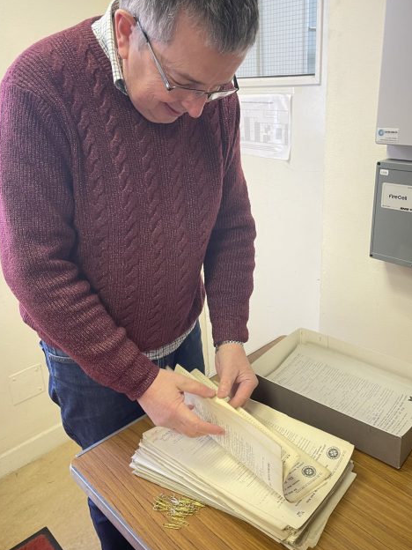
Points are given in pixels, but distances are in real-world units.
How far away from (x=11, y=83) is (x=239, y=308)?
2.19 ft

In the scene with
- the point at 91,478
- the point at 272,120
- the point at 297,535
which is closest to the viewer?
the point at 297,535

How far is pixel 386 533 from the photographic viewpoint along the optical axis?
0.80 m

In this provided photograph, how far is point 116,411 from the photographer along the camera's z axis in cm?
109

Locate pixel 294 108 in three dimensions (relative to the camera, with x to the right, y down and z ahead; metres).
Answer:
(0.27, -0.51, 1.46)

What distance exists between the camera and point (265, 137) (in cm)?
158

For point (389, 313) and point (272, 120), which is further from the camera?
point (272, 120)

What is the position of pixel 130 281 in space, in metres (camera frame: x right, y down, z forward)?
(-0.14, 0.01, 0.92)

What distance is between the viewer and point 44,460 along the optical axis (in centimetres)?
214

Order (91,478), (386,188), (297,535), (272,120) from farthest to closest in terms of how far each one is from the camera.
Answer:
1. (272,120)
2. (386,188)
3. (91,478)
4. (297,535)

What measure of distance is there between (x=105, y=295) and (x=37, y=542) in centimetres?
130

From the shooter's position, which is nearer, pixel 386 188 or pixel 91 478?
pixel 91 478

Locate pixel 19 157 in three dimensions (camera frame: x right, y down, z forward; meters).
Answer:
(-0.29, -0.18, 0.75)

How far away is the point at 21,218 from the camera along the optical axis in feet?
2.51

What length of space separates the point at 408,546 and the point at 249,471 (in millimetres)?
275

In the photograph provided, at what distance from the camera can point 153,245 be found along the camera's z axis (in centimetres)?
92

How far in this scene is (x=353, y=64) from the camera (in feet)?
3.67

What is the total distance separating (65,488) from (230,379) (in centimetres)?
133

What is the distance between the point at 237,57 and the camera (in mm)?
738

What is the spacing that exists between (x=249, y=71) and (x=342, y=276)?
79 cm

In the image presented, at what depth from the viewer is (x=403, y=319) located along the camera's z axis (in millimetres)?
1212

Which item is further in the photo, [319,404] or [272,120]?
[272,120]

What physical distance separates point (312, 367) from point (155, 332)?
0.41 meters
